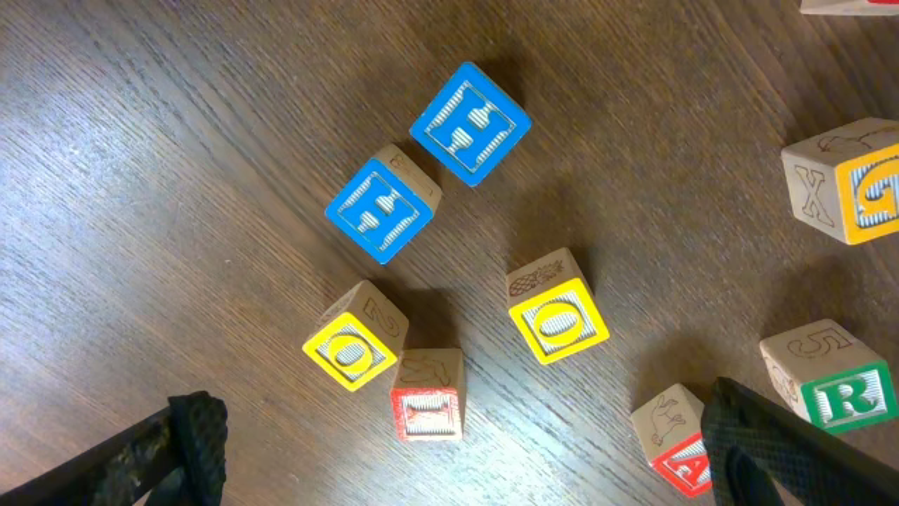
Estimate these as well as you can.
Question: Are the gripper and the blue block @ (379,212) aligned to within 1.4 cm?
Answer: no

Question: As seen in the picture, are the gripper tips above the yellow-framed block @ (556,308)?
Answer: no

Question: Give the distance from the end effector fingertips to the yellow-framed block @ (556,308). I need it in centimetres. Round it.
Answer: 9

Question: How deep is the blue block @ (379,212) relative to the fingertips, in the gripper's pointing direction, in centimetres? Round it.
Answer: 8

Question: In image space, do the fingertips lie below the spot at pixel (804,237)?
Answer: yes

